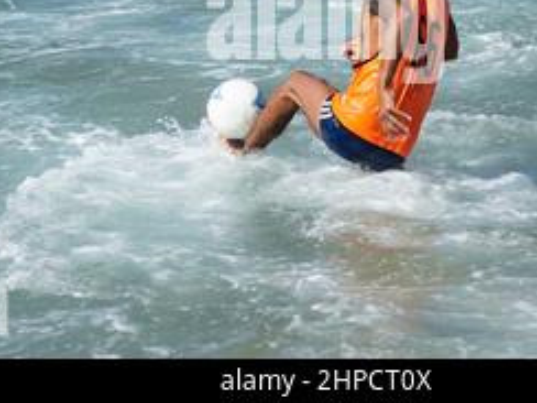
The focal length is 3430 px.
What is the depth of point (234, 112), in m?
17.984
